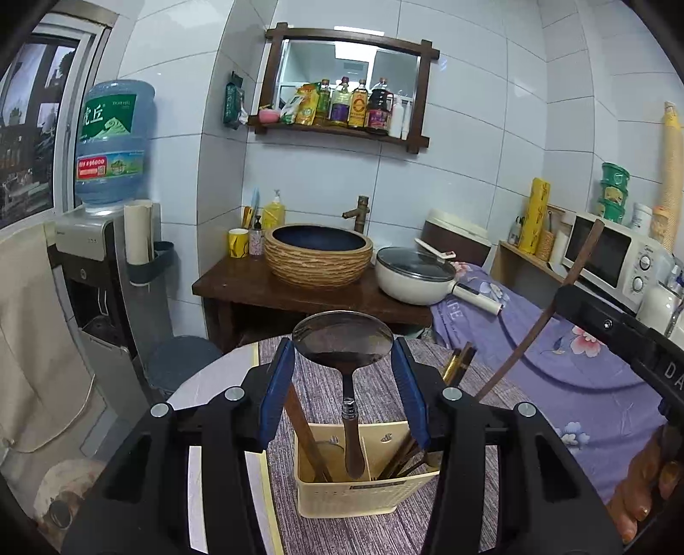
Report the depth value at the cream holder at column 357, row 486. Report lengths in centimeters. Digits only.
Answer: 18.1
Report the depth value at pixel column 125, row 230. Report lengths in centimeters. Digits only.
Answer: 53.7
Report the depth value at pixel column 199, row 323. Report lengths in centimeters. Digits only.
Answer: 91.3
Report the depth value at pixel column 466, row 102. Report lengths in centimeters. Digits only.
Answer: 93.8
